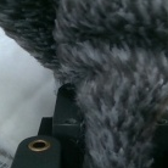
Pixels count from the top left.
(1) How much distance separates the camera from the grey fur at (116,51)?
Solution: 7.1 cm
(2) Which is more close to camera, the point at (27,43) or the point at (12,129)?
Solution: The point at (27,43)
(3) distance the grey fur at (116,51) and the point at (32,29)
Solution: 2.9 cm
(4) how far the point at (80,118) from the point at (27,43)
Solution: 3.1 cm
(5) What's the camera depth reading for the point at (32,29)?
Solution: 8.3 cm
